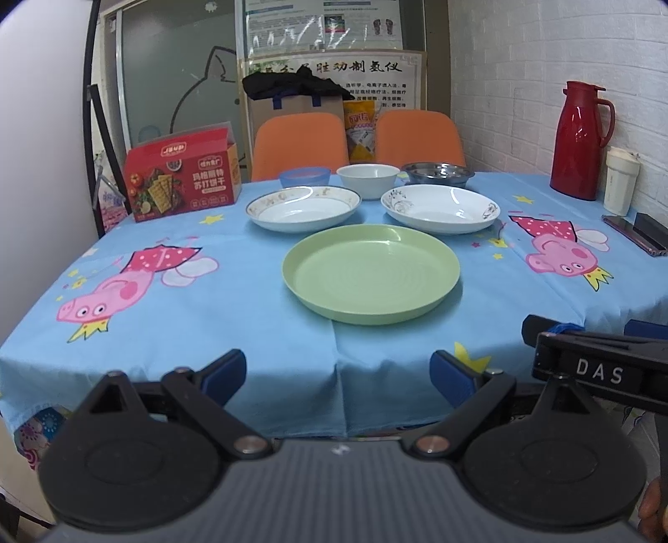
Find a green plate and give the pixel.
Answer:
[372, 272]

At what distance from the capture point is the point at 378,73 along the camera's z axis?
132.6 centimetres

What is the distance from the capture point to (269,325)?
0.26 metres

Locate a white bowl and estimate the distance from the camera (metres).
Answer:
(368,181), 0.504 metres

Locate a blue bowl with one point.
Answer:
(305,176)

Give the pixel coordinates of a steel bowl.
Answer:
(439,173)

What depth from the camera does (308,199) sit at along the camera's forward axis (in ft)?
1.71

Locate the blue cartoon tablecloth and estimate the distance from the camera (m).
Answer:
(234,318), 0.271 m

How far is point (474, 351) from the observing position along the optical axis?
0.745 ft

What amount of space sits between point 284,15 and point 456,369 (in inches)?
67.51

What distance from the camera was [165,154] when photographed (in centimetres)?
49.9

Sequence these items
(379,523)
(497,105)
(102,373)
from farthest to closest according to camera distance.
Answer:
(497,105)
(102,373)
(379,523)

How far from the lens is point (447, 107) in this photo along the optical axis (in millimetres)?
1437

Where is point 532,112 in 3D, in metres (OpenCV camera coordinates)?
(0.632, -0.561, 0.800)

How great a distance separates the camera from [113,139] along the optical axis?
1.35 meters

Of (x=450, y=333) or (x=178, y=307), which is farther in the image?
(x=178, y=307)

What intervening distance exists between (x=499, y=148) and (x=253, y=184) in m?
0.96

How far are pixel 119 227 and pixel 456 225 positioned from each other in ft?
2.09

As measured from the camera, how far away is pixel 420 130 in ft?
3.60

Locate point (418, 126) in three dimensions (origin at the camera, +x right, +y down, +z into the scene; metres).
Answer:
(0.289, -0.596, 1.095)

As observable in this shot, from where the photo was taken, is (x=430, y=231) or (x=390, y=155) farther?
(x=390, y=155)

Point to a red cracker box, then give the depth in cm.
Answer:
(184,178), 52.0 cm

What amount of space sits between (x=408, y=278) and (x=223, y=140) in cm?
44.6
